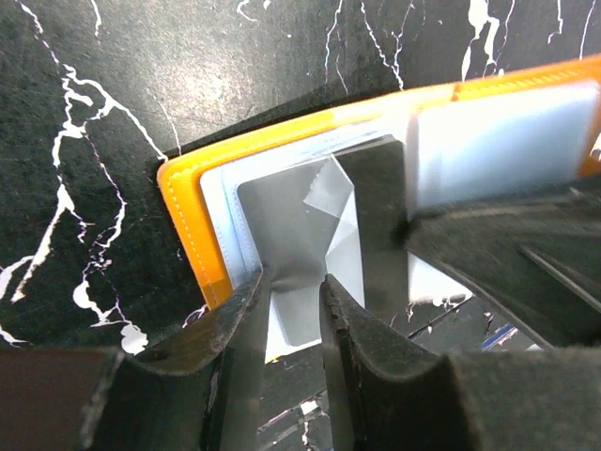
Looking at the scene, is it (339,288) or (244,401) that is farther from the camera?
(339,288)

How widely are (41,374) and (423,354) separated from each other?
0.064m

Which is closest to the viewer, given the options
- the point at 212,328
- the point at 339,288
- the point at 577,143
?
the point at 212,328

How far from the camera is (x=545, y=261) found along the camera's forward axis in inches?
4.95

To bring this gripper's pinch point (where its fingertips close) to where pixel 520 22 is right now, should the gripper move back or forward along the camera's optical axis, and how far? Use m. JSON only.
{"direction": "forward", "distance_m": 0.028}

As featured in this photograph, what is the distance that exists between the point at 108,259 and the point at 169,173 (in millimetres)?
33

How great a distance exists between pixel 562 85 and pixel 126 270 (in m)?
0.153

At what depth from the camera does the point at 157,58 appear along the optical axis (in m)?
0.106

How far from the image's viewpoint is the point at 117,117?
10.7 cm

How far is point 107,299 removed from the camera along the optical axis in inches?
5.03

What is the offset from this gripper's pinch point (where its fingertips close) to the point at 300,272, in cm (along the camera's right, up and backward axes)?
(0.3, 0.2, -0.1)

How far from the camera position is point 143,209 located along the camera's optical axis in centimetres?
12.2

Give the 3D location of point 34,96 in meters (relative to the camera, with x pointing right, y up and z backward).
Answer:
(-0.063, 0.031, -0.095)

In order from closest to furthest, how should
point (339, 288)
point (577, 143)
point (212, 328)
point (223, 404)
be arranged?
point (223, 404), point (212, 328), point (339, 288), point (577, 143)

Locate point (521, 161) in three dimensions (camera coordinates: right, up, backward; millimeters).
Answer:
(78, 23, -144)

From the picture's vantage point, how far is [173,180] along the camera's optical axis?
0.118 m

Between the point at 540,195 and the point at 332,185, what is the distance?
67 millimetres

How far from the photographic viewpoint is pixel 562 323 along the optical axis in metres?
0.137

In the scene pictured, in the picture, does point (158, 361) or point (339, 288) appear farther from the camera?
point (339, 288)

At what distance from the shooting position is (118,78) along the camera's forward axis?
0.339ft

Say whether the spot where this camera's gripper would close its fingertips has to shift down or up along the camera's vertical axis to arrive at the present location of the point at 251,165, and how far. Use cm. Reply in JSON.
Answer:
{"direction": "up", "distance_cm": 3.7}

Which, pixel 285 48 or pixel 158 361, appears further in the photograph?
pixel 285 48

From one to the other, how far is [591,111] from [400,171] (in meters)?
0.067

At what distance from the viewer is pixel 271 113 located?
0.430 feet

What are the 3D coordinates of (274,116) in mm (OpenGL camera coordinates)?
(-8, 35, -132)

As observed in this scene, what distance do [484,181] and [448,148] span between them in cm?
2.1

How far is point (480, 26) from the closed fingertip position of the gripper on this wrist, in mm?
127
